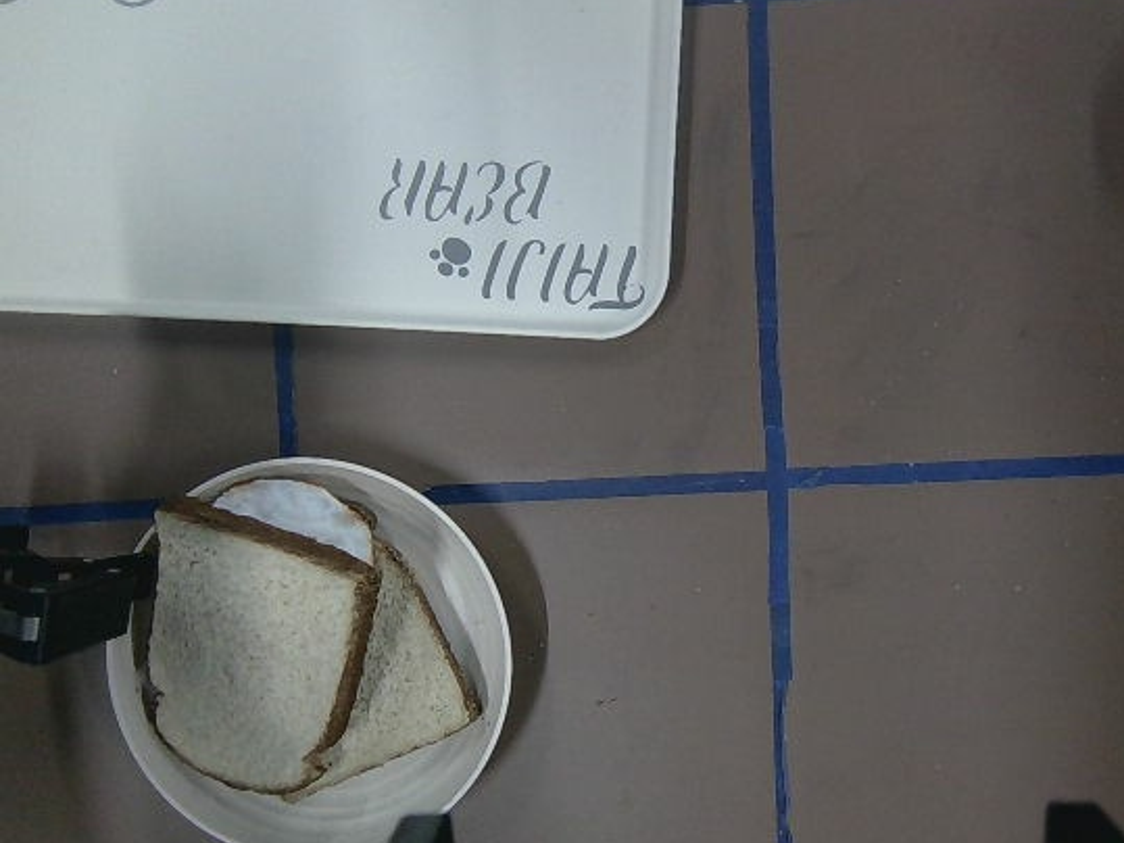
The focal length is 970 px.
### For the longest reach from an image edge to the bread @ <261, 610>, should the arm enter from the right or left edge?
right

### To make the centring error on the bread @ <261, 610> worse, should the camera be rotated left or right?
right

